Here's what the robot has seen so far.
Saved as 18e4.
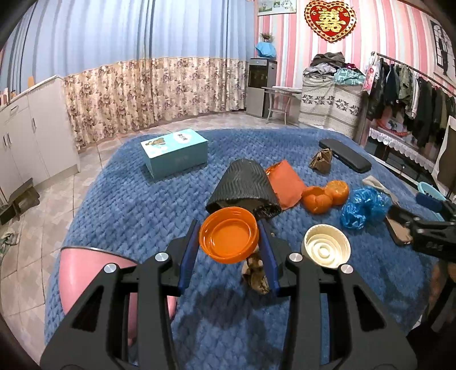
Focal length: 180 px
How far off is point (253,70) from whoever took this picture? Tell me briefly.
It's about 2506 mm away.
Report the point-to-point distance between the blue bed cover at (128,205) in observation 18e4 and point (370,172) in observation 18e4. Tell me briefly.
That's roughly 507 mm.
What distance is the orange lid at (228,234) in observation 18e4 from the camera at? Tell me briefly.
112 mm.
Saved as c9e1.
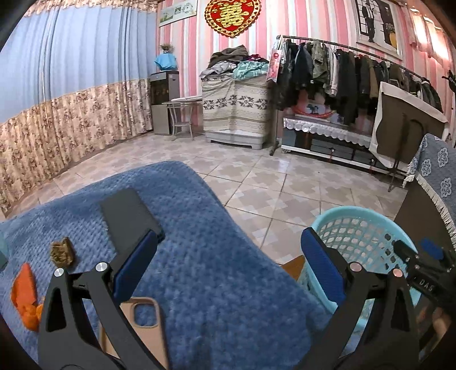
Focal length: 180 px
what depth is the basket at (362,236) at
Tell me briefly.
It's roughly 288 mm from the lens.
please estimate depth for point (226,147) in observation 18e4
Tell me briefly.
Point (226,147) in observation 18e4 sits about 380 mm away.
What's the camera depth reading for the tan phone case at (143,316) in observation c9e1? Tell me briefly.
Close to 133 mm.
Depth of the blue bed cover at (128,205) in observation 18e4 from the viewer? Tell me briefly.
The depth is 222 mm.
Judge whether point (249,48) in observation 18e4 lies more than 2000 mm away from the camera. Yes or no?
yes
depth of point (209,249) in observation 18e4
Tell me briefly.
Its depth is about 104 mm.
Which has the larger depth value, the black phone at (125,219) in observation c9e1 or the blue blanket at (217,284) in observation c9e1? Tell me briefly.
The black phone, by depth.
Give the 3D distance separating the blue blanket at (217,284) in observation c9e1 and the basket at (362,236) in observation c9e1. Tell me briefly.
My estimate is 327 mm.
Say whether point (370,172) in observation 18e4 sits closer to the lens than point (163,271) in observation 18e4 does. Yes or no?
no
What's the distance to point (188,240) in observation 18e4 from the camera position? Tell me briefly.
Roughly 90 mm.
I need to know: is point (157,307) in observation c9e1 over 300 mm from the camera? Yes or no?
no
